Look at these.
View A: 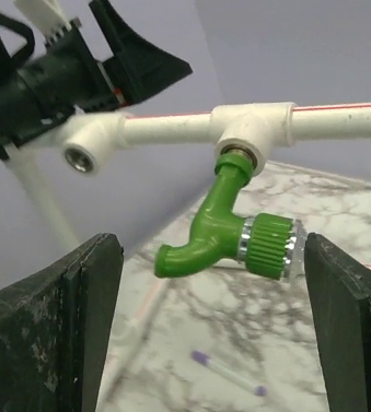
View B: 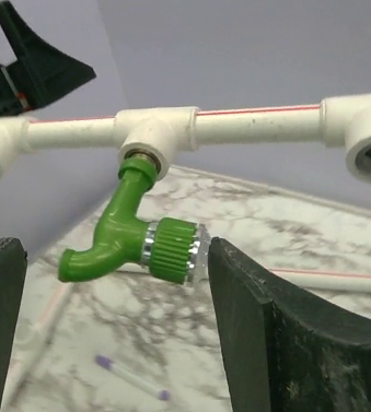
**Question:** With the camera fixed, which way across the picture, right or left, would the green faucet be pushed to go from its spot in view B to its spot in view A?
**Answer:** Right.

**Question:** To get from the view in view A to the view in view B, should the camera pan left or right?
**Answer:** Right.

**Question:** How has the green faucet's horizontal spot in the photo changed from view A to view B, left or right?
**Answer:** Left.

